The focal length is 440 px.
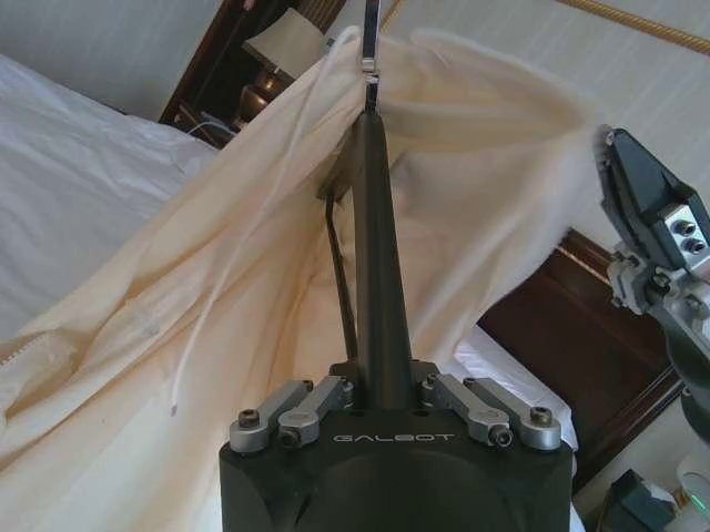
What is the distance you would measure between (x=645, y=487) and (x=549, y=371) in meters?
0.472

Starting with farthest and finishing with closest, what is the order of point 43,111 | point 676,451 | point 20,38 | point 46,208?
point 20,38
point 676,451
point 43,111
point 46,208

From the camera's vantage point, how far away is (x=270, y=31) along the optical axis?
7.612 feet

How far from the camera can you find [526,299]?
1748mm

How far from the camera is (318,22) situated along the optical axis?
264.0 centimetres

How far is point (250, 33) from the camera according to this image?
3269mm

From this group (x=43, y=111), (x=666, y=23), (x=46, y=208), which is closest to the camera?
(x=46, y=208)

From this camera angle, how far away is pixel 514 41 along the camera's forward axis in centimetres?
196.3

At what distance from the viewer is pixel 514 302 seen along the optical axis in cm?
176.6

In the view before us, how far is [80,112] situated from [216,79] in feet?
7.893

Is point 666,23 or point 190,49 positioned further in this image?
point 190,49

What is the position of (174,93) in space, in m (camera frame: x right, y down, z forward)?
(-1.433, -1.405, 3.415)

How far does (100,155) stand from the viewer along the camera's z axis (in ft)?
3.517

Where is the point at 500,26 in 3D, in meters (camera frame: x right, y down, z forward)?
(0.668, -1.141, 2.007)

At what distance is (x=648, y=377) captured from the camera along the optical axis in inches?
58.73

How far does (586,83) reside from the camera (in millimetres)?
1755

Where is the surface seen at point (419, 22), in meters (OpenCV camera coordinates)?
(0.327, -1.289, 2.240)

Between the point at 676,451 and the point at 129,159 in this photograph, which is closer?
the point at 129,159

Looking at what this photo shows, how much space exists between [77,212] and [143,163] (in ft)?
1.629

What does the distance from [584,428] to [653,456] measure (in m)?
0.218

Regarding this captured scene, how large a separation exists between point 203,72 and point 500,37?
235.2 centimetres

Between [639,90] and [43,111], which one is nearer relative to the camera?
[43,111]

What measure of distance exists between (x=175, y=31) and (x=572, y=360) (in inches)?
132.81
